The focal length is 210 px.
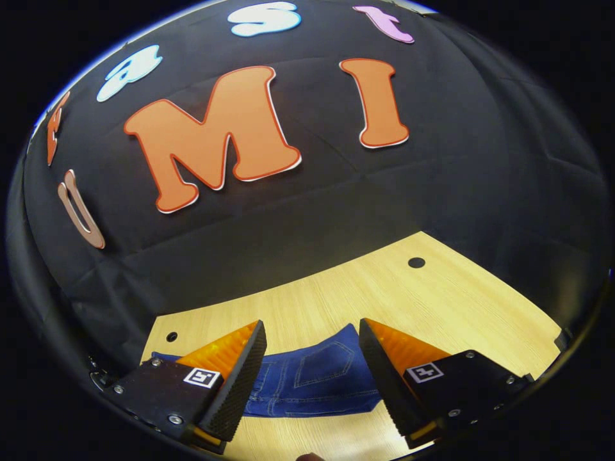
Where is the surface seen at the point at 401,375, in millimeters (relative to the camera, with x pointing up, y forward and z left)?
(-77, 65, -45)

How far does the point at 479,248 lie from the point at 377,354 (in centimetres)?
88.7

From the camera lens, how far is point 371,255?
694 mm

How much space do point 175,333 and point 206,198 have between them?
548mm

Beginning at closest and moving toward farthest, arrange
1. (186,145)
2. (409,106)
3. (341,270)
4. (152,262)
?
(186,145), (409,106), (152,262), (341,270)

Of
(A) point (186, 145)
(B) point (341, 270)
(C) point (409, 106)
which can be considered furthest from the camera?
(B) point (341, 270)

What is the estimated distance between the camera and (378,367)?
3.47 inches

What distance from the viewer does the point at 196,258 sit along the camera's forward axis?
50.5 cm

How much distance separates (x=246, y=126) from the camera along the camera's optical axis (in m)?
0.364

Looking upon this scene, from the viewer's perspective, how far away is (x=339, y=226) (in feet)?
1.908

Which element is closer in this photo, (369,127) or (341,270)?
(369,127)

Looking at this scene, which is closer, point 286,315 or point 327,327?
point 327,327

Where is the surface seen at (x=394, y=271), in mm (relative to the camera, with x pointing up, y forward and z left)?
(-140, 579, -270)

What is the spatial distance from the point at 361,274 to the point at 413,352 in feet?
1.781

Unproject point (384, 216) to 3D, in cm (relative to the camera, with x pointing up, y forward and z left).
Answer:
(5.0, 61.4, -24.4)

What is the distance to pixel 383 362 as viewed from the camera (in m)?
0.083

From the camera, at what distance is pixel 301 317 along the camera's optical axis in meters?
0.502

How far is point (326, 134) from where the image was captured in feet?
1.388

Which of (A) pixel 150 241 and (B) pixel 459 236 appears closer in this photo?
(A) pixel 150 241

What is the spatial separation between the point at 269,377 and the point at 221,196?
461mm

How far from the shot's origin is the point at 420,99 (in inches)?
16.47

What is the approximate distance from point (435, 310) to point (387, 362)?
43.3cm

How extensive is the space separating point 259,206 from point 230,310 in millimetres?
408
